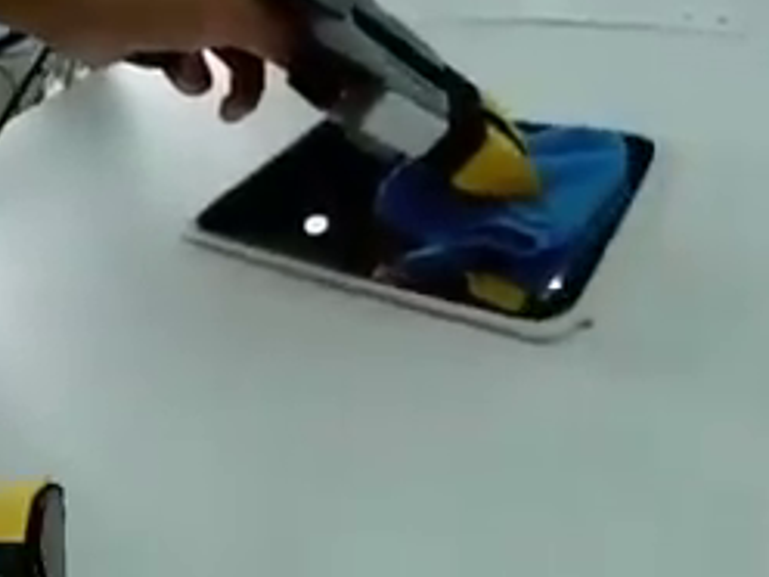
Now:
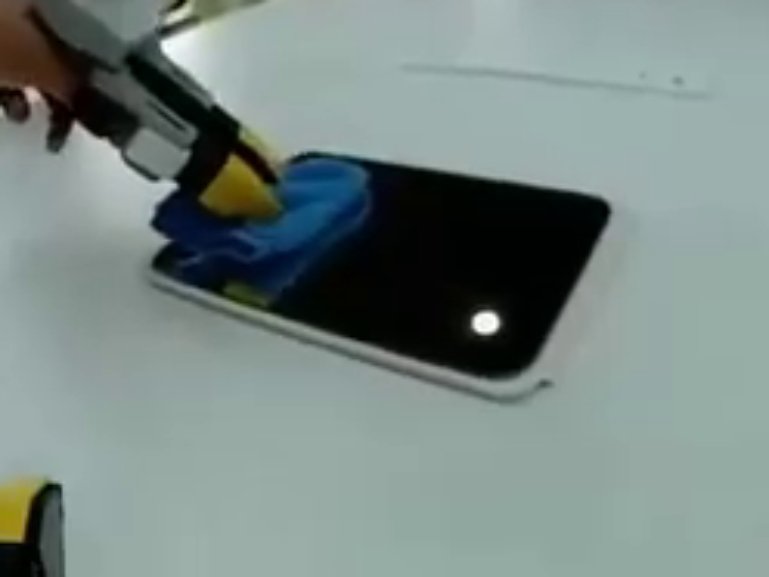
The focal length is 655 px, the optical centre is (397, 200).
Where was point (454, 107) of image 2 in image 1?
[499, 57]
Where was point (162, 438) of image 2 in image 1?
[208, 391]
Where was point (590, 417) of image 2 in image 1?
[634, 357]
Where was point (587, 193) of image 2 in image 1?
[633, 133]
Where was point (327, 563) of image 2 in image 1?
[366, 508]
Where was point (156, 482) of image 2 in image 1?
[201, 434]
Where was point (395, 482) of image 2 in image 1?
[436, 426]
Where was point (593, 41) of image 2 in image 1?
out of view
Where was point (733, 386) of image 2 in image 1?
out of view
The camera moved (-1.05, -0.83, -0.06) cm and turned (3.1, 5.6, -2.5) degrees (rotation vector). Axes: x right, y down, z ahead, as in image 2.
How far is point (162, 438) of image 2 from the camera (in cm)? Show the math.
In image 1: (208, 391)
Lens distortion: too large to triangulate
Depth: about 24.3 cm
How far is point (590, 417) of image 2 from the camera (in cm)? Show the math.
In image 1: (634, 357)
Lens distortion: too large to triangulate
Depth: about 23.1 cm
